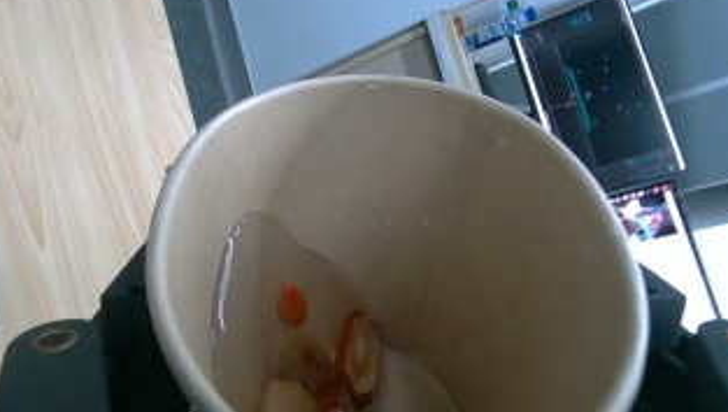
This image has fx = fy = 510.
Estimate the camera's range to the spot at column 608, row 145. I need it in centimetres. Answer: 166.0
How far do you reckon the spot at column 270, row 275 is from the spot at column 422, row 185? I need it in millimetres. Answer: 39
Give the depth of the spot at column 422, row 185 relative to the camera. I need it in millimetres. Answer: 114
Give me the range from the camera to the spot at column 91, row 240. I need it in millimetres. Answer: 344
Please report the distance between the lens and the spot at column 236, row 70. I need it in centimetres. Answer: 163.5
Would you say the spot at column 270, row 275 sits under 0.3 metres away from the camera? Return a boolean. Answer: True
